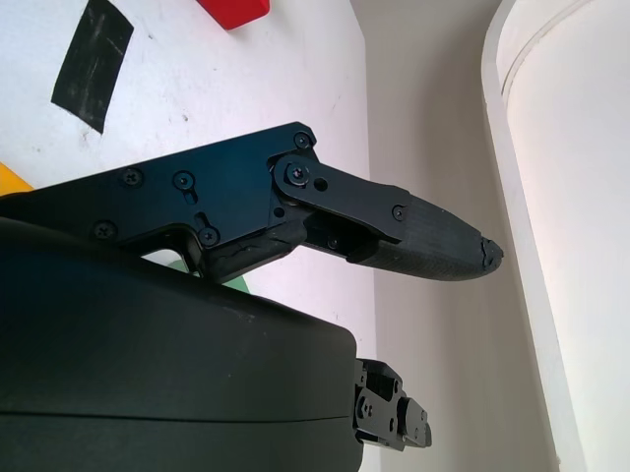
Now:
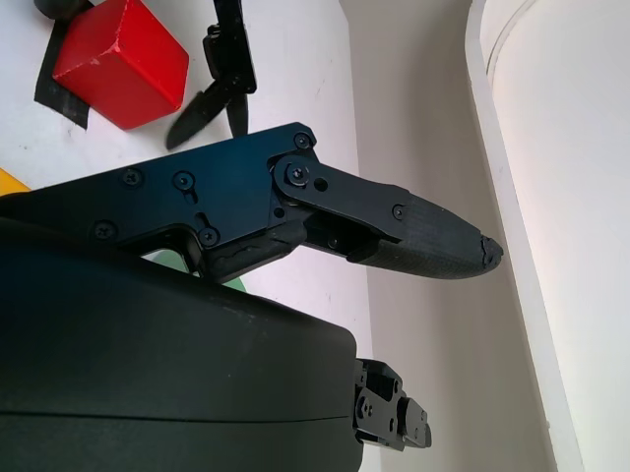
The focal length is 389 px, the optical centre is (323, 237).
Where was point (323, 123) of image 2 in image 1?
[336, 138]
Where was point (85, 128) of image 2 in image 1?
[100, 132]
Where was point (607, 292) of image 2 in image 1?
out of view
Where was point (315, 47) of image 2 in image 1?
[332, 63]
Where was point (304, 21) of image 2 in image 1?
[322, 36]
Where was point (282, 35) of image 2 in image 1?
[300, 49]
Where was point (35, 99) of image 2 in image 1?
[52, 101]
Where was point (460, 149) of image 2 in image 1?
[473, 170]
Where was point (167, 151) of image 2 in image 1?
hidden
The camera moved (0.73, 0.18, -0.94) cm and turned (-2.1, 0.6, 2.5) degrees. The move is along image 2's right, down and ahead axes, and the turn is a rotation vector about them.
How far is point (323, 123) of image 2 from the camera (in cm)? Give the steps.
In image 1: (336, 138)
Lens distortion: small
Without the rotation = (336, 138) rotated by (2.1, -0.6, -2.5) degrees = (327, 122)
Parallax in x = 327 - 323 = 4 px, too small to triangulate
Depth ≈ 65.3 cm
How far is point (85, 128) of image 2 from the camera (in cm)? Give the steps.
In image 1: (100, 132)
Lens distortion: small
Without the rotation = (100, 132) rotated by (2.1, -0.6, -2.5) degrees = (87, 126)
Parallax in x = 87 - 85 = 2 px, too small to triangulate
Depth ≈ 22.2 cm
